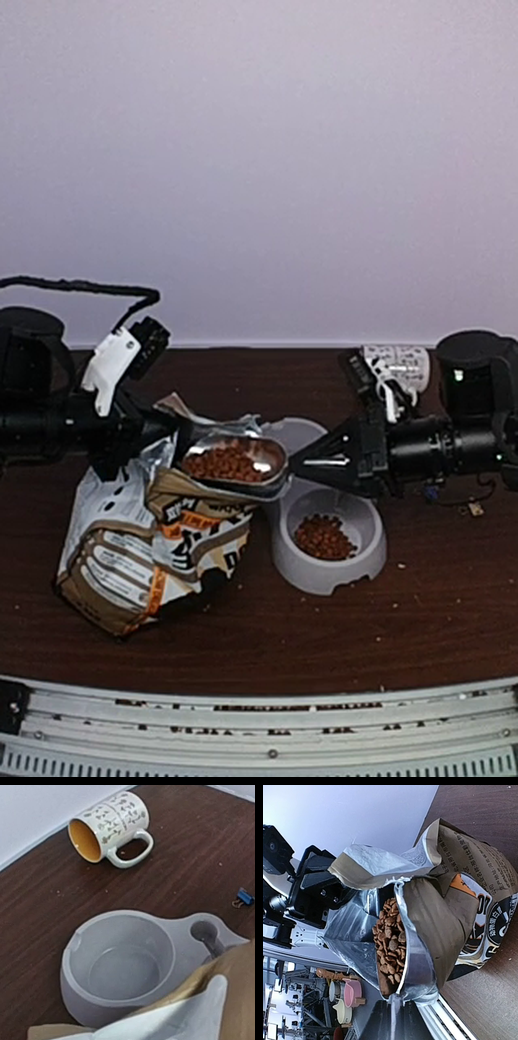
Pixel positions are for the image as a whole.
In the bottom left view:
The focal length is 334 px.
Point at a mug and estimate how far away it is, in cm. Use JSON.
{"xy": [110, 826], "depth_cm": 50.5}
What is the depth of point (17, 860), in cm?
57.1
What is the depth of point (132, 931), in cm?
42.9
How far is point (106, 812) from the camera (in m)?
0.507
